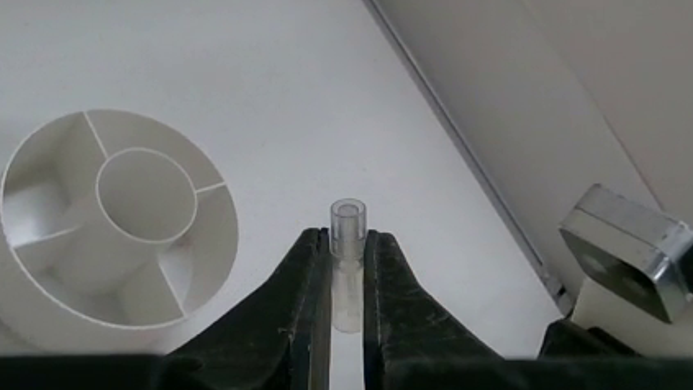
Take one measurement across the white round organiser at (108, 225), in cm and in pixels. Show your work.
Actual span: about 15.8 cm
Edge pixels: (10, 326), (193, 143)
Apparent span = sqrt((193 - 10)^2 + (326 - 143)^2) = 259 px
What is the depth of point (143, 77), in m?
0.561
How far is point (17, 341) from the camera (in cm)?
40.3
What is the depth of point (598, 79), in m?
0.784
